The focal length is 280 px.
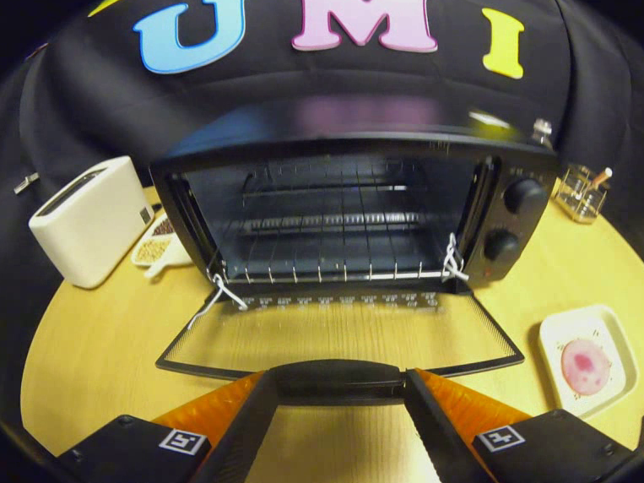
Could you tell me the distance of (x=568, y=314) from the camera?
0.22 m

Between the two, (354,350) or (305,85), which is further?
(305,85)

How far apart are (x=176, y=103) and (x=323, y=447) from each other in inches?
31.90

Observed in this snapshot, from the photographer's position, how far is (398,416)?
0.617 ft

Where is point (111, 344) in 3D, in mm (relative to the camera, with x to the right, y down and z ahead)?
(-297, 154, 275)

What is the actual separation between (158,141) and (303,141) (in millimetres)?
670

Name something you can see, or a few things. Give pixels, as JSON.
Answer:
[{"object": "lowered door handle", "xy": [339, 377]}, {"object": "food", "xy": [587, 366]}]

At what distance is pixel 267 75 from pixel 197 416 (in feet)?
2.34

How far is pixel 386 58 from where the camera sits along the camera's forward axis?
519 mm

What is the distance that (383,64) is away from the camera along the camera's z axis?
0.53 meters

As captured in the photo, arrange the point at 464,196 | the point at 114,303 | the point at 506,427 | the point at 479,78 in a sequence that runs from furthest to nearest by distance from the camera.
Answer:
the point at 479,78 → the point at 114,303 → the point at 464,196 → the point at 506,427

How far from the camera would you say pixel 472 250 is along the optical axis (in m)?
0.24

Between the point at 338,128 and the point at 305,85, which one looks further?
the point at 305,85

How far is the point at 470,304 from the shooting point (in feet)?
0.89

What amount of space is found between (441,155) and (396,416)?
0.804 ft

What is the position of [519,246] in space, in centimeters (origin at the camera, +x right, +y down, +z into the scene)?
(20.0, 0.1, 23.0)

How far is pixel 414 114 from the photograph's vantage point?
0.740 ft

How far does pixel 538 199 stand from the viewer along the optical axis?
179mm
